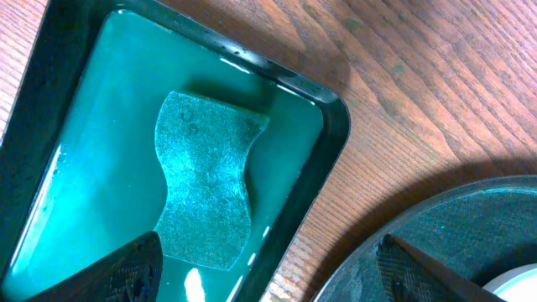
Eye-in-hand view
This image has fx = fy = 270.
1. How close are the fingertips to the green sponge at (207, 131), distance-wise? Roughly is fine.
approximately 4 inches
